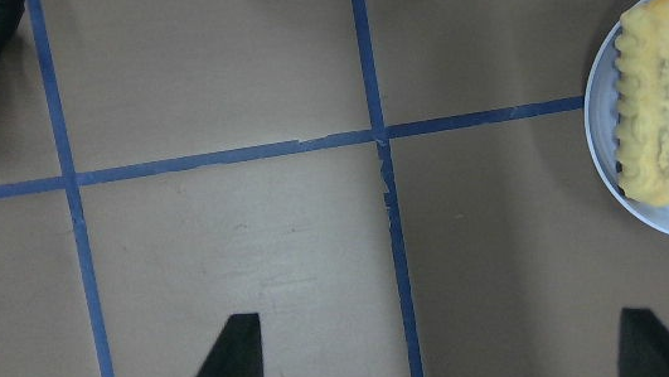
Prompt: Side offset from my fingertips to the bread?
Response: Right by 17.6 centimetres

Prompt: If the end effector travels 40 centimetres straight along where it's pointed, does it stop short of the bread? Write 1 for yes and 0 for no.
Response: 0

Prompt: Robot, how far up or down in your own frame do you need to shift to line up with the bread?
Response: Up by 1.9 centimetres

